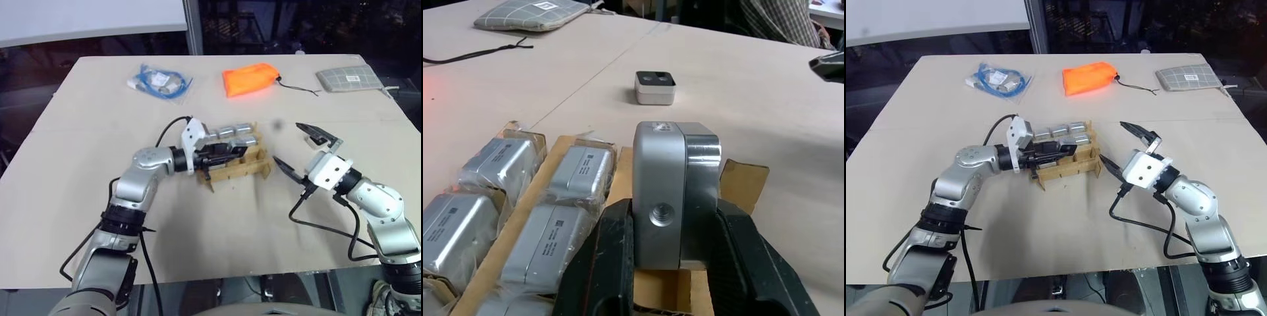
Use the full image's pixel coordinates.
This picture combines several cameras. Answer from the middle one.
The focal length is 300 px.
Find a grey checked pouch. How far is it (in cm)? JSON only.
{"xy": [531, 12], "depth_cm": 47.6}
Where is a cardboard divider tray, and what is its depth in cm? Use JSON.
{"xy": [739, 178], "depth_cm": 17.6}
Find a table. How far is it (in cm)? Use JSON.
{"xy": [788, 136], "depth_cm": 29.3}
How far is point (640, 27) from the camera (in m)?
0.554
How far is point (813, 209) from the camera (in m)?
0.217
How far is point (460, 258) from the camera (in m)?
0.117
